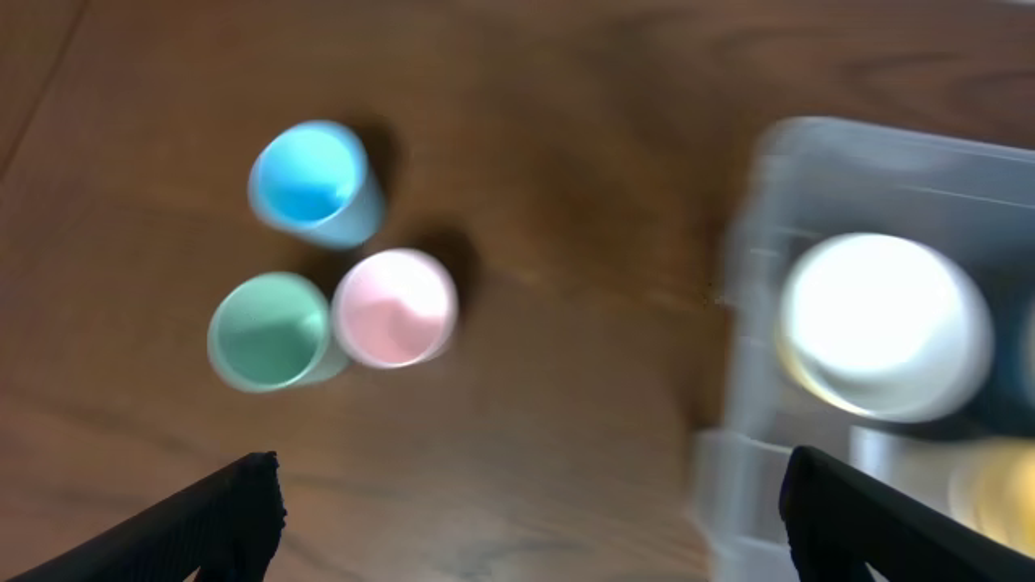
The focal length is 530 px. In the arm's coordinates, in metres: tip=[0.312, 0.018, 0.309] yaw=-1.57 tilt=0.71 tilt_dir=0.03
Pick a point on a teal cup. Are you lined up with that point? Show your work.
Teal cup: pixel (275, 350)
Spot straight below the gripper: (528, 438)
Offset right in the picture ≈ -0.189 m
Offset up in the picture ≈ 0.062 m
Picture right, in the arm's axes = (cos(yaw), sin(yaw)) = (cos(-1.57), sin(-1.57)) = (0.001, -1.000)
Picture up, in the arm's axes = (-sin(yaw), cos(yaw)) = (1.000, 0.001)
Move = offset right · picture right + offset up · picture up = -0.189 · (0.001, -1.000) + 0.062 · (1.000, 0.001) = (0.062, 0.189) m
New position = tip + move = (0.312, 0.018) + (0.062, 0.189) = (0.374, 0.207) m
Distance to move = √(0.062² + 0.189²) = 0.199 m
Lined up (within 0.02 m)? 0.199 ≥ 0.02, so no
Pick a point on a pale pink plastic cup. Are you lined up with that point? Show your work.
Pale pink plastic cup: pixel (393, 309)
Spot straight below the gripper: (528, 438)
Offset right in the picture ≈ -0.111 m
Offset up in the picture ≈ 0.101 m
Picture right, in the arm's axes = (cos(yaw), sin(yaw)) = (cos(-1.57), sin(-1.57)) = (0.001, -1.000)
Picture up, in the arm's axes = (-sin(yaw), cos(yaw)) = (1.000, 0.001)
Move = offset right · picture right + offset up · picture up = -0.111 · (0.001, -1.000) + 0.101 · (1.000, 0.001) = (0.101, 0.111) m
New position = tip + move = (0.312, 0.018) + (0.101, 0.111) = (0.413, 0.129) m
Distance to move = √(0.101² + 0.111²) = 0.150 m
Lined up (within 0.02 m)? 0.150 ≥ 0.02, so no
